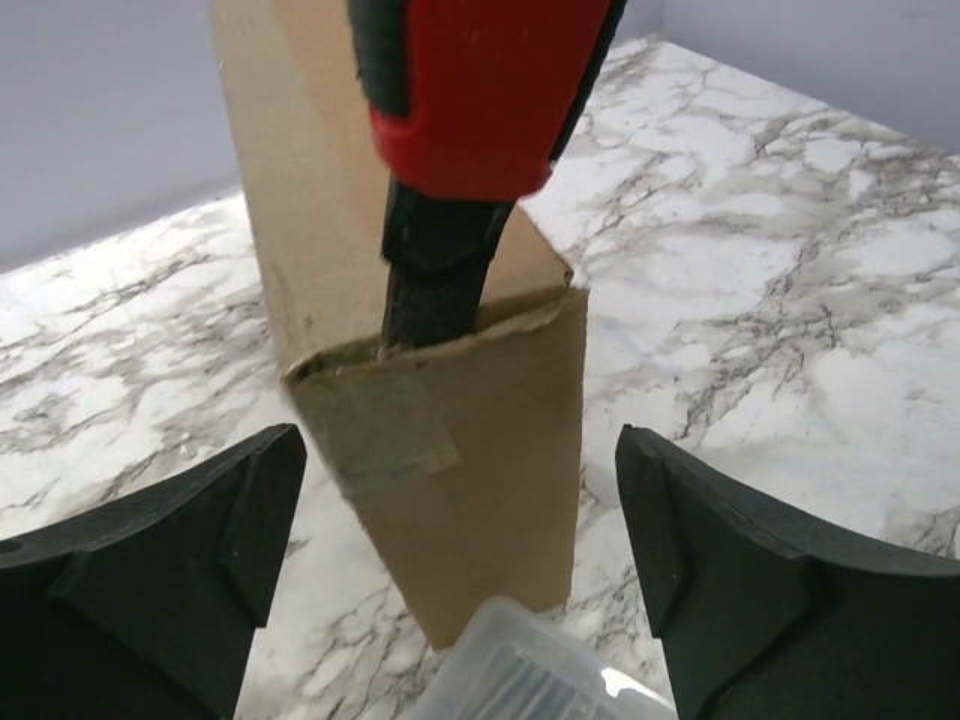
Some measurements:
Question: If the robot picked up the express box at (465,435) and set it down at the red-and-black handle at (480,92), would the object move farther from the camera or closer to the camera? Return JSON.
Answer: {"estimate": "closer"}

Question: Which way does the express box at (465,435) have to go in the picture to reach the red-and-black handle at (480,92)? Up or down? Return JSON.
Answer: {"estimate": "up"}

